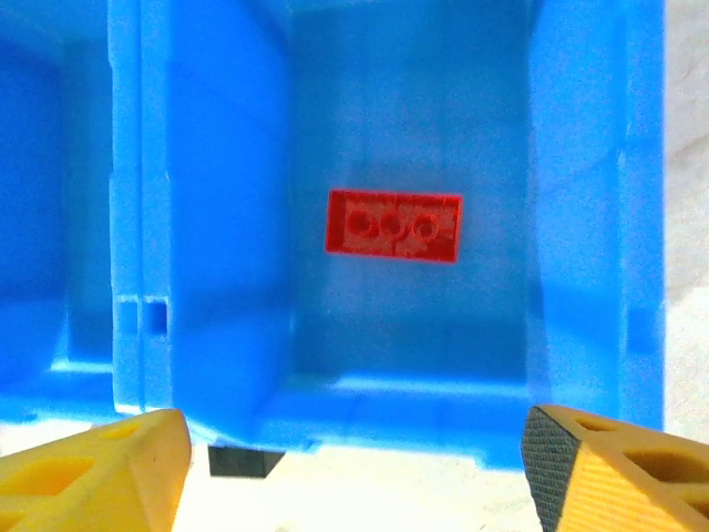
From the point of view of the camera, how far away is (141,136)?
142 millimetres

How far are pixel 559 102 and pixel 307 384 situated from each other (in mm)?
182

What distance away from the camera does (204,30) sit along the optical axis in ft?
0.534

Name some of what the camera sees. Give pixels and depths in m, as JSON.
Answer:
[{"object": "red brick", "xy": [393, 225], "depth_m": 0.215}, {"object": "counter", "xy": [388, 497], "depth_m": 0.240}]

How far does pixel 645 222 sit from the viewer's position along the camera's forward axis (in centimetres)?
11.4

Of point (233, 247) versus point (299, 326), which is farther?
point (299, 326)

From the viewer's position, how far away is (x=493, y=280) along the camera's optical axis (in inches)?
8.81

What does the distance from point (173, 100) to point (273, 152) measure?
8.1cm

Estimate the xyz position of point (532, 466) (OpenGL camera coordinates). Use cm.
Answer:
(3.8, -4.1, -9.0)

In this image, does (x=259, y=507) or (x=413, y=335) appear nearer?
(x=413, y=335)

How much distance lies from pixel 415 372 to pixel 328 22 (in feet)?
0.639

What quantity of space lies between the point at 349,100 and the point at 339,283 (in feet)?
0.325

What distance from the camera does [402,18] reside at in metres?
0.226

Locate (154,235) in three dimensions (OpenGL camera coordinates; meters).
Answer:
(-0.064, 0.010, -0.142)

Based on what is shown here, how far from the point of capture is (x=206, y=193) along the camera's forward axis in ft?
0.535

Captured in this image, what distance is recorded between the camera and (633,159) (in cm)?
11.5

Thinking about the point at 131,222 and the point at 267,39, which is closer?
the point at 131,222

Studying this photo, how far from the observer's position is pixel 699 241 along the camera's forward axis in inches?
8.11
